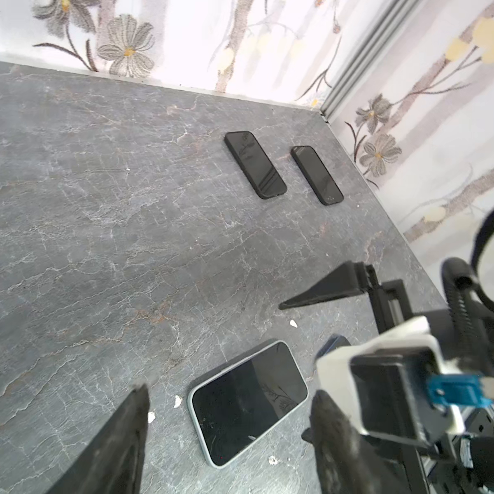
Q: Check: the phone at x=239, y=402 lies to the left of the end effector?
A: no
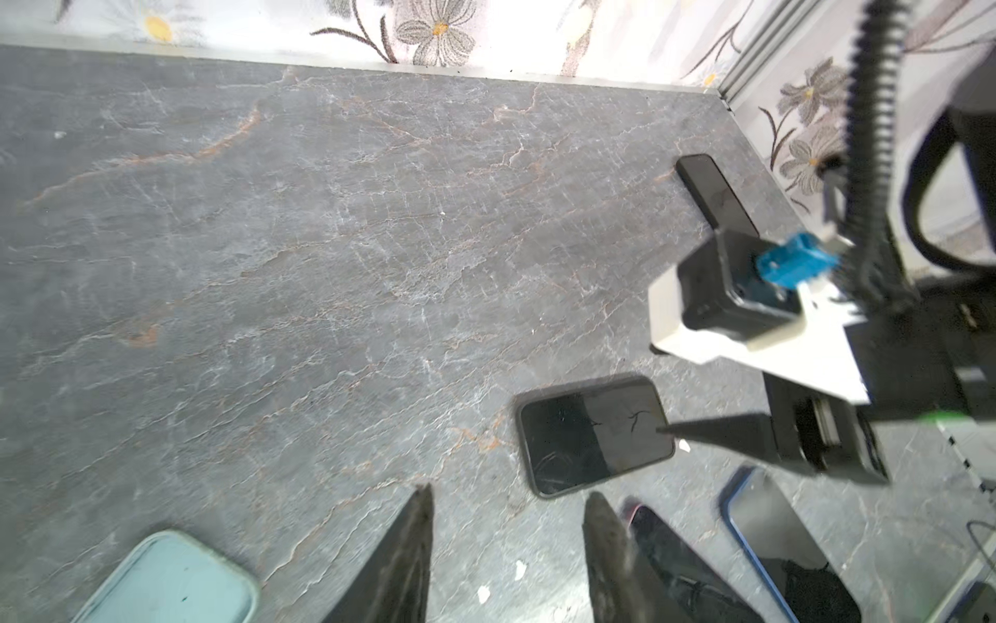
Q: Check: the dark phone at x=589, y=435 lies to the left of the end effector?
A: no
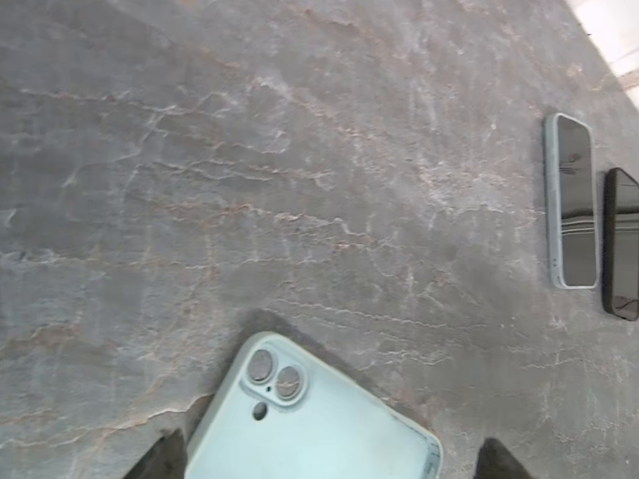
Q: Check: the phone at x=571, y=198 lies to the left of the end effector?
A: no
